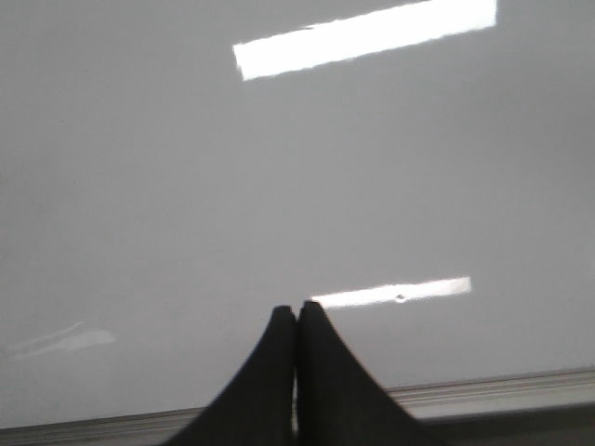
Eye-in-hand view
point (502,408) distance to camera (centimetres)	23.8
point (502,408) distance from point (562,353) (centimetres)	4.6
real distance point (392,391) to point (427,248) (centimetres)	8.2
